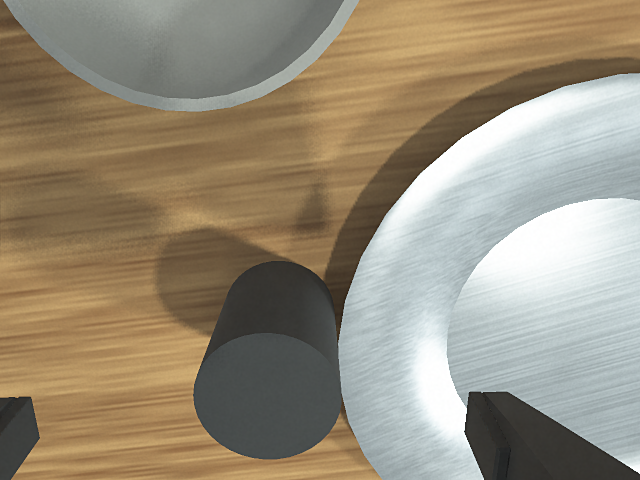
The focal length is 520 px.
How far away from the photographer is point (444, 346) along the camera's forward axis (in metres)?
0.172

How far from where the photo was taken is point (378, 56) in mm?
148

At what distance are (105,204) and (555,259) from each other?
0.142m

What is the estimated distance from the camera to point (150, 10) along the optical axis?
13.9cm

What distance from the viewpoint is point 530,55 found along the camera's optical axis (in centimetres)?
14.8

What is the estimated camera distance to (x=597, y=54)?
14.8 centimetres

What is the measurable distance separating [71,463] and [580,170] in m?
0.200

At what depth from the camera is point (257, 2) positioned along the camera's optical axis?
0.139 m

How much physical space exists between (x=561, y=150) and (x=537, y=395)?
0.283 feet

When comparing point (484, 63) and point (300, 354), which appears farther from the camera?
point (484, 63)

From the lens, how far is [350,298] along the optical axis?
156mm

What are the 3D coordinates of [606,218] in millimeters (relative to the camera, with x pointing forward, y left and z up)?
(160, -88, 7)

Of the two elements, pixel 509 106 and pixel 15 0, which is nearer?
pixel 15 0

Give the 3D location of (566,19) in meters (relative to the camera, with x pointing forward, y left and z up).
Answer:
(0.145, -0.069, 0.062)

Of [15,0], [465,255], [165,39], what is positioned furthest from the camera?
[465,255]

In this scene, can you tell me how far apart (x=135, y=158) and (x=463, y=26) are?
10.3 centimetres

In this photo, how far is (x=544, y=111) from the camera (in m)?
0.140
